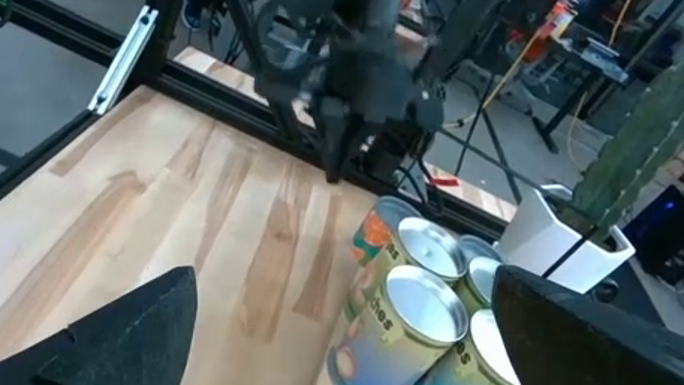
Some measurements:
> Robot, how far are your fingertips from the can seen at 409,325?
23.6 centimeters
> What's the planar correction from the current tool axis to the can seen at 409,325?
right by 5.6 centimeters, down by 13.3 centimeters
